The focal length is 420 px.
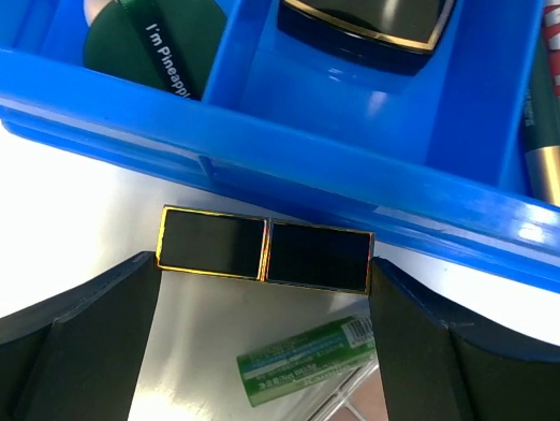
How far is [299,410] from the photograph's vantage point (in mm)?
158

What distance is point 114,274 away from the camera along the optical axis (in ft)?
0.398

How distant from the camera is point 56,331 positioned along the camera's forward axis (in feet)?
0.270

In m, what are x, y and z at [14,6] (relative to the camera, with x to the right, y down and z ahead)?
(-0.092, -0.070, 0.145)

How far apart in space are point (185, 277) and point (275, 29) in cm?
10.6

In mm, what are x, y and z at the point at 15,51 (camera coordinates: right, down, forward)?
(-55, -33, 87)

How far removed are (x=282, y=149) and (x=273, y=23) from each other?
0.348 feet

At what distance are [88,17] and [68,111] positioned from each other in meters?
0.086

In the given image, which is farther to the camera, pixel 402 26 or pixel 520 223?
pixel 402 26

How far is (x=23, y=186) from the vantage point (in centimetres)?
16.2

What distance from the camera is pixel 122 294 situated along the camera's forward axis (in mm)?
116

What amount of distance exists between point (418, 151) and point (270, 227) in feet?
0.232

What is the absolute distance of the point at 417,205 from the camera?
8.9 centimetres

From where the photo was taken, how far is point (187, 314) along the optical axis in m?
0.161

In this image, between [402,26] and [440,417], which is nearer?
[440,417]

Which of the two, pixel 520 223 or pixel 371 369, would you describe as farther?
pixel 371 369

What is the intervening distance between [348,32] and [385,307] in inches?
3.96

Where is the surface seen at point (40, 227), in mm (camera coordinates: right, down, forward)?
(-92, 6, 161)

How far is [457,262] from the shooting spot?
0.167m

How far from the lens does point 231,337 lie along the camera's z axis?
0.527 ft

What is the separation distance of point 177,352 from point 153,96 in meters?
0.107
